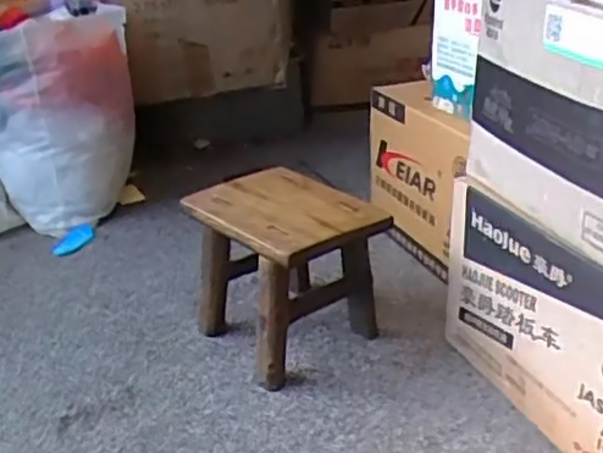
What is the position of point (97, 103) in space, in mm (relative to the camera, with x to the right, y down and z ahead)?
(-398, -240, 1472)

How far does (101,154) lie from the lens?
1488mm

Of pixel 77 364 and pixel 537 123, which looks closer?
pixel 537 123

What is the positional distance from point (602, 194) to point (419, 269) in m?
0.554

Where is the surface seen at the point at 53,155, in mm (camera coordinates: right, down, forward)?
(-480, -137, 1455)

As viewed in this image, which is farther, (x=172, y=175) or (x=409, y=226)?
(x=172, y=175)

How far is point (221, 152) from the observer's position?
6.292 ft

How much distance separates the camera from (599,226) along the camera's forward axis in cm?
73.2

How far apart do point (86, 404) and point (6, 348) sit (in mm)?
201

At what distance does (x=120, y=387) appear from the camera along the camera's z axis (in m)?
0.995

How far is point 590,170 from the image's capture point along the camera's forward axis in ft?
2.406

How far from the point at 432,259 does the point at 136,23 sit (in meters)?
0.874

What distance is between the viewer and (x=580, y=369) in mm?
798

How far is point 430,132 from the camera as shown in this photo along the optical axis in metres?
1.202

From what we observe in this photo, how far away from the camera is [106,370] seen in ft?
3.387

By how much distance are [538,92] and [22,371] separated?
75.1 cm

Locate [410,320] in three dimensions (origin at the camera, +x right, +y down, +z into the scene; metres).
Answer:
(0.162, 0.140, 1.130)

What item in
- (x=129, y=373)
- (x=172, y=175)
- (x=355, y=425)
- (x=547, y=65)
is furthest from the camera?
(x=172, y=175)

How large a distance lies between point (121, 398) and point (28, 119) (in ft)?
2.275

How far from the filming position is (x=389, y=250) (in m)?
1.318

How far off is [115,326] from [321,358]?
1.061ft

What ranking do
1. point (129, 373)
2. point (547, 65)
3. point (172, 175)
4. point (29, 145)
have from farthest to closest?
point (172, 175) → point (29, 145) → point (129, 373) → point (547, 65)

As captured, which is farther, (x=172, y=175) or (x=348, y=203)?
(x=172, y=175)
